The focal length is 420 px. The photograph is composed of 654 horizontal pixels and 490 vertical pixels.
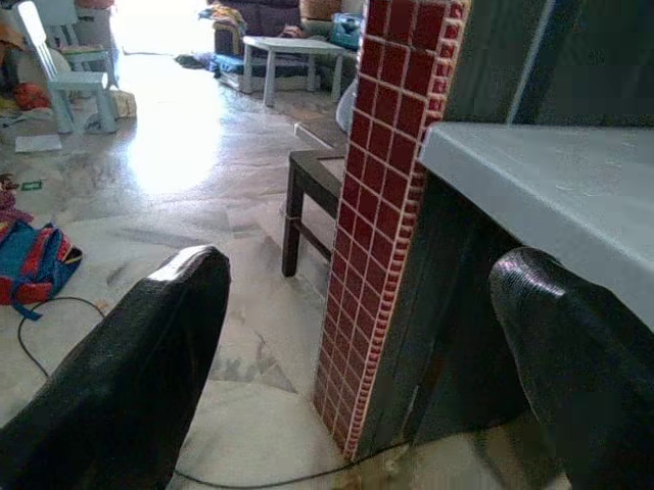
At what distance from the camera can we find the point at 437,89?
458mm

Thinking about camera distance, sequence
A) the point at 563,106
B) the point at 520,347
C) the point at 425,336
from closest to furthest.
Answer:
the point at 520,347 → the point at 563,106 → the point at 425,336

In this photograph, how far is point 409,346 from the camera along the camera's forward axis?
0.714 metres

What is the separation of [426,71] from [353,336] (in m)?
0.453

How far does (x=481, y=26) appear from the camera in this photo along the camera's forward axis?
432 mm

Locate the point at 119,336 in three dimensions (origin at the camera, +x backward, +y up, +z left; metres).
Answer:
(-0.063, -0.015, 0.032)

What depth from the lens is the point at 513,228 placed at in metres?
0.364

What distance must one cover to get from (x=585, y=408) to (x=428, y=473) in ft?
3.015

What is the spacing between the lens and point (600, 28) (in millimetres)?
486

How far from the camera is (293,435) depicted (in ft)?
2.899

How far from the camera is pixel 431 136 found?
1.461 ft

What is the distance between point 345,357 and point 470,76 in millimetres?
524

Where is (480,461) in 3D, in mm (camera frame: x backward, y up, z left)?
(-873, -467, -326)

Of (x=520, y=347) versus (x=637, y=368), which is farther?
(x=520, y=347)

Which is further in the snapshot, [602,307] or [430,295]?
[430,295]

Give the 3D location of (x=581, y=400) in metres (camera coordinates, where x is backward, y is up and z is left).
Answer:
(-0.069, -0.027, -0.043)

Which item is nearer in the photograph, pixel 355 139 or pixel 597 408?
pixel 597 408

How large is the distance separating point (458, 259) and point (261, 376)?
590 millimetres

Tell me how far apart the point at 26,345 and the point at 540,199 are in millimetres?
1150

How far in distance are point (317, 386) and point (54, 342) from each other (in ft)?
2.154

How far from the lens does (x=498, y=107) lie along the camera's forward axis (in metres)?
0.497

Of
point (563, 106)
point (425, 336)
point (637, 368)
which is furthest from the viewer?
point (425, 336)

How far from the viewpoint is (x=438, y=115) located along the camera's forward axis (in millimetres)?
473
